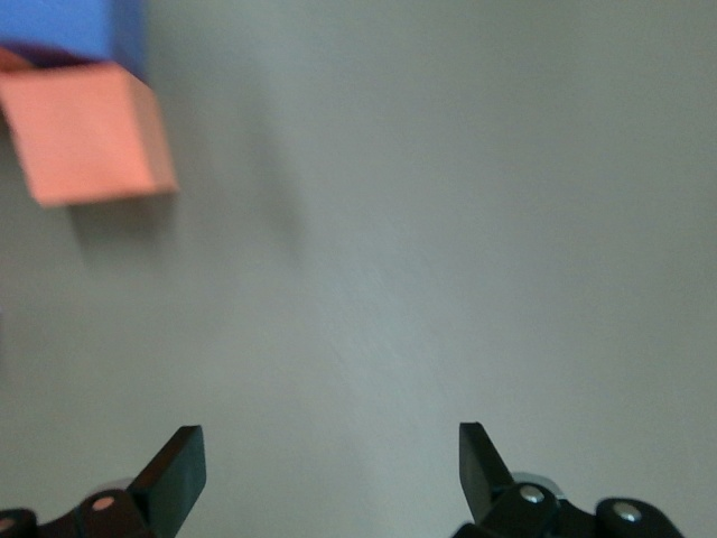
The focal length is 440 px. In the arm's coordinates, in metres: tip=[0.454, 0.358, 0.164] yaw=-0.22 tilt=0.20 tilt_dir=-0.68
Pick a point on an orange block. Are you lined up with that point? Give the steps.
Orange block: at (85, 122)
Spot straight below the gripper: (305, 307)
Gap right in the picture ≈ -0.112 m
Gap up in the picture ≈ 0.124 m
Picture right, in the arm's axes = (cos(yaw), sin(yaw)) = (cos(-0.22), sin(-0.22)) = (0.976, -0.218)
Picture up, in the arm's axes = (-sin(yaw), cos(yaw)) = (0.218, 0.976)
Move = gap right × picture right + gap up × picture up = -0.112 × (0.976, -0.218) + 0.124 × (0.218, 0.976) = (-0.082, 0.145) m
New position = tip + move = (0.454, 0.358) + (-0.082, 0.145) = (0.372, 0.503) m
Distance to move = √((-0.082)² + 0.145²) = 0.167 m
Lined up (within 0.02 m)? 0.167 ≥ 0.02, so no
